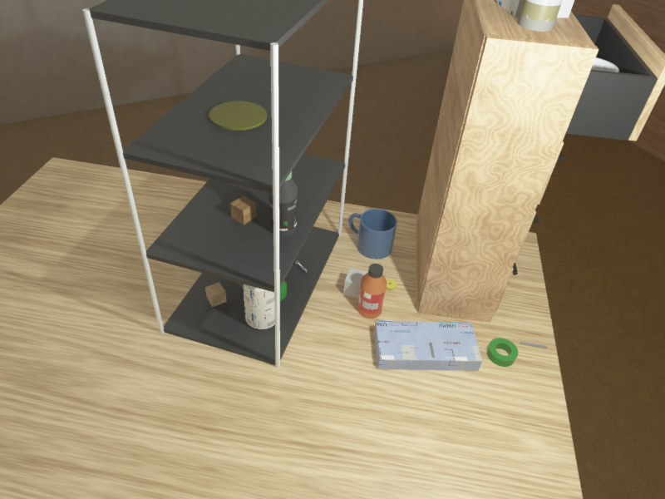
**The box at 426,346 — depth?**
Looks like 1051 millimeters.

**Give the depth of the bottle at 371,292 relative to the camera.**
It's 1087 millimeters away.

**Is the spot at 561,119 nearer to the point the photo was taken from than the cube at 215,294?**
yes

